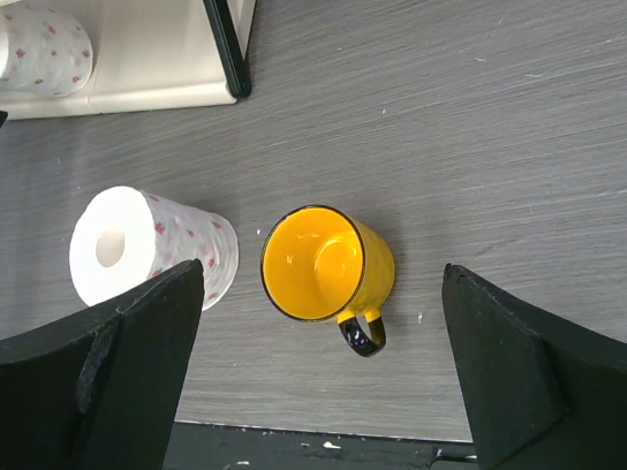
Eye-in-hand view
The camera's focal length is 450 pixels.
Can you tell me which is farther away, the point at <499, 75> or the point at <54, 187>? The point at <54, 187>.
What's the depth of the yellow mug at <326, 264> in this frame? 41.1 cm.
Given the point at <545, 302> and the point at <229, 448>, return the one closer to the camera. The point at <545, 302>.
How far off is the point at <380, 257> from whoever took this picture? 35.2 cm.
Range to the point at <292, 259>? 38.0 cm.
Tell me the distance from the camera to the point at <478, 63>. 38.9 cm.
